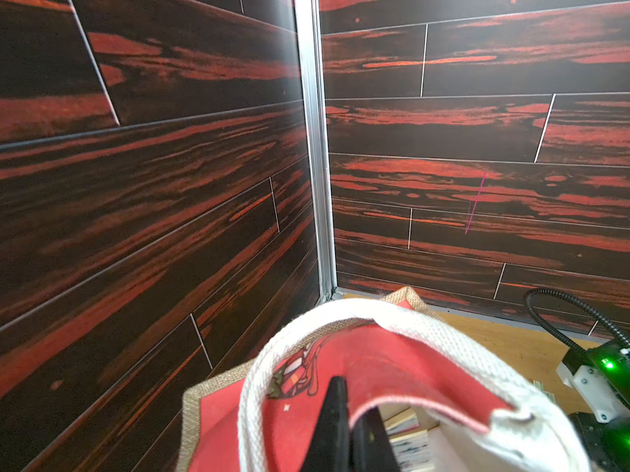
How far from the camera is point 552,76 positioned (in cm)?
40.1

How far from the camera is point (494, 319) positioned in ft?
2.01

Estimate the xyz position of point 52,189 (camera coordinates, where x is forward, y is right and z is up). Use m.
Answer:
(0.238, -0.207, 0.034)

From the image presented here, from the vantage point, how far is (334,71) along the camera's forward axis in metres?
0.54

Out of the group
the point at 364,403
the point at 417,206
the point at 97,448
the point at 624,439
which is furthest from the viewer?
the point at 417,206

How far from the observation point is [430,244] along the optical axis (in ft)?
2.04

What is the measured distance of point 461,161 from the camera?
51.5cm

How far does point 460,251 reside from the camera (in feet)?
1.96

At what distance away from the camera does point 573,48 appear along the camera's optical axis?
377 millimetres

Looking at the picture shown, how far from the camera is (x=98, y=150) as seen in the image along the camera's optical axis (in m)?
0.26

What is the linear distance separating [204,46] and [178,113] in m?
0.09

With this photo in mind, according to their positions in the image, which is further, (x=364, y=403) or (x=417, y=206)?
(x=417, y=206)

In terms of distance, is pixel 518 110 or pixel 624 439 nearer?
pixel 624 439

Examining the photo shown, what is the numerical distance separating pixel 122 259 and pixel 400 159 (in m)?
0.50

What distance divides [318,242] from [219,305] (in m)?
0.35

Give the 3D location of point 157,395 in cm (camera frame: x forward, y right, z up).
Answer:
(35.4, -19.4, -18.7)

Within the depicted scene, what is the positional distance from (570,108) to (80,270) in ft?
2.30

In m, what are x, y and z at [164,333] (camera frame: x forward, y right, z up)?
(0.351, -0.184, -0.114)

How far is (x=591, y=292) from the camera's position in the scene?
1.686 ft

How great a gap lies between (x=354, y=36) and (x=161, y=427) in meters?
0.66

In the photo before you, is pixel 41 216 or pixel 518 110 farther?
pixel 518 110

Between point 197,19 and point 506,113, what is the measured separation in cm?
50.0

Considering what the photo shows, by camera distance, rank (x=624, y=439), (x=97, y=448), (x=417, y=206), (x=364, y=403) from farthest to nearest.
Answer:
(x=417, y=206), (x=97, y=448), (x=624, y=439), (x=364, y=403)
